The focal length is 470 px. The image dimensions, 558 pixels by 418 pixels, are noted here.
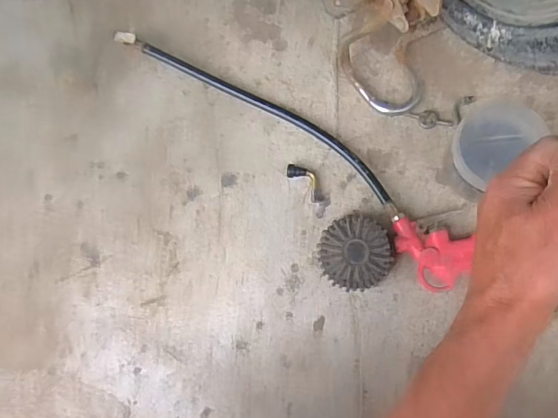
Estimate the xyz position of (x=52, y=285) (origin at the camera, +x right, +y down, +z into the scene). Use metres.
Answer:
(-0.231, 0.079, 0.504)

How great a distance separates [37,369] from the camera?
0.49m

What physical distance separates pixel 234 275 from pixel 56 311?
0.19m

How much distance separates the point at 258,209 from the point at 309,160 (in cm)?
7.3

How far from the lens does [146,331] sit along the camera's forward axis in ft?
1.58

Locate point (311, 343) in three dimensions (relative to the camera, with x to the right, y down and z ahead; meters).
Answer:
(0.032, 0.133, 0.457)

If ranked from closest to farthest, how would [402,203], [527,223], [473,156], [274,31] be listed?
[527,223] → [473,156] → [402,203] → [274,31]

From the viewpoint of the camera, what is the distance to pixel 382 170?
47.5 centimetres

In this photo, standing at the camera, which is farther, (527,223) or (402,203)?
(402,203)

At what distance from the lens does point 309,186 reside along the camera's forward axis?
478 millimetres

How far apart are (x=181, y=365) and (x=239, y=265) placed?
0.11m

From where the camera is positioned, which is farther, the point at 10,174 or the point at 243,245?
the point at 10,174

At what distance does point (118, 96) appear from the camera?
53.2cm

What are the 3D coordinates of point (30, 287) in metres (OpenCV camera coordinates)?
(-0.256, 0.081, 0.512)

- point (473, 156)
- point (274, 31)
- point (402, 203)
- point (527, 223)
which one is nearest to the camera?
point (527, 223)

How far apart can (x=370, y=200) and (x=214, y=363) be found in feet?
0.74

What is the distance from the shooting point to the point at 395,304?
44.8 centimetres

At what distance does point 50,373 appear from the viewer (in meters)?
0.49

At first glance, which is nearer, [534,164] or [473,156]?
[534,164]

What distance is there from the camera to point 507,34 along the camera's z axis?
14.44 inches

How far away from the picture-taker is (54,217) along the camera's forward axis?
20.27 inches

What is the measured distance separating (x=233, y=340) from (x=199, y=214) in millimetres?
132

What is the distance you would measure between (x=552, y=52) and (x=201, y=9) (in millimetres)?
377
